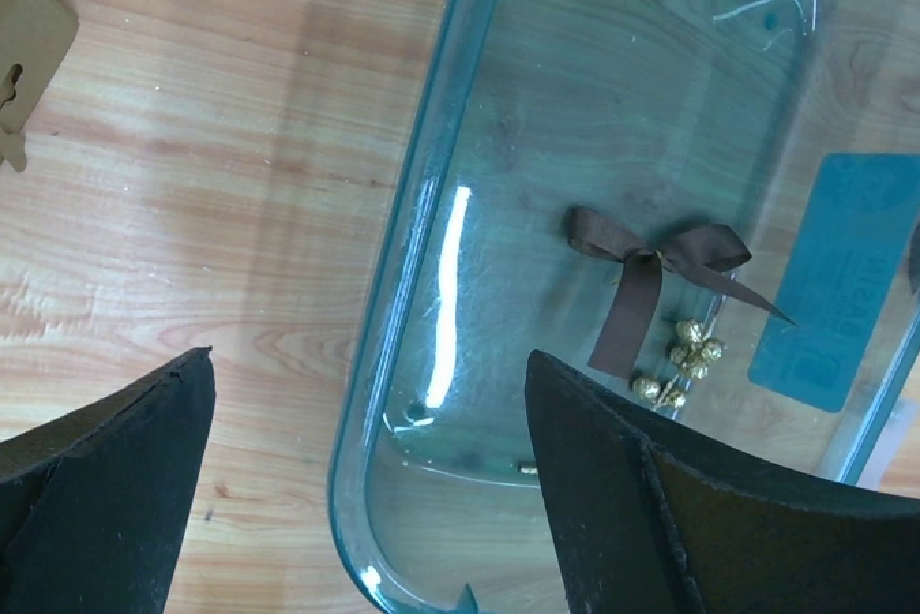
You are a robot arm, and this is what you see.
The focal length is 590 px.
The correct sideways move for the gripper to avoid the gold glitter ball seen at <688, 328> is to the left.
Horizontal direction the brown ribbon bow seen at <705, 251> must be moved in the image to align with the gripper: left.
